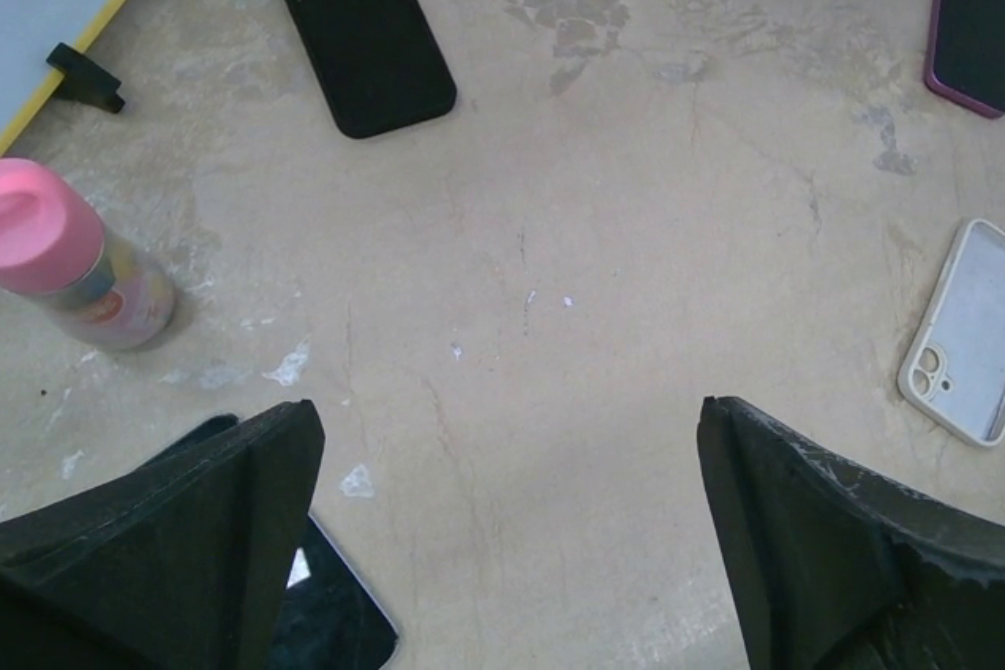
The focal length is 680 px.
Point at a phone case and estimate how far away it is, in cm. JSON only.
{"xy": [972, 350], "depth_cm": 44.4}
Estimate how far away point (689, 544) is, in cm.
37.0
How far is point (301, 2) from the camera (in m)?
0.409
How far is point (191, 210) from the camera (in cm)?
36.4
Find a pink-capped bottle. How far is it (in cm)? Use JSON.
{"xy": [13, 223], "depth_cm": 22.6}
